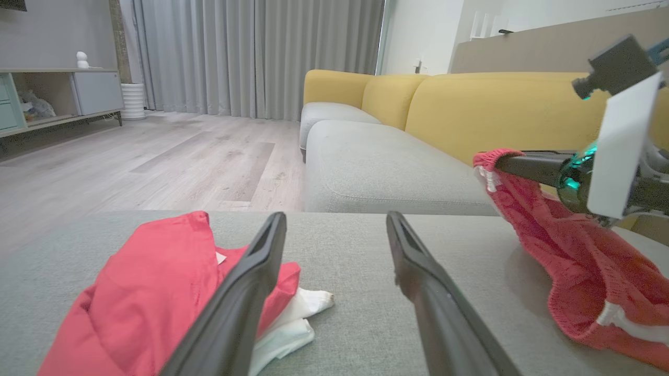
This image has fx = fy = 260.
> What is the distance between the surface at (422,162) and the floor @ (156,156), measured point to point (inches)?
I get 67.0 inches.
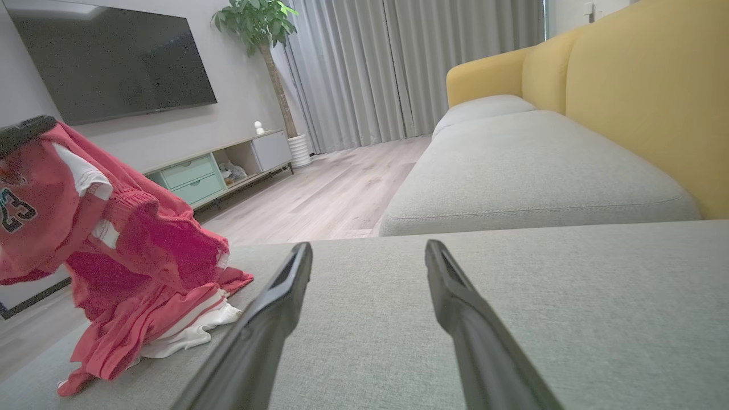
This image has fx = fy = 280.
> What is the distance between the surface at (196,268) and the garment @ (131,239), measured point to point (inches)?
I get 3.0 inches.
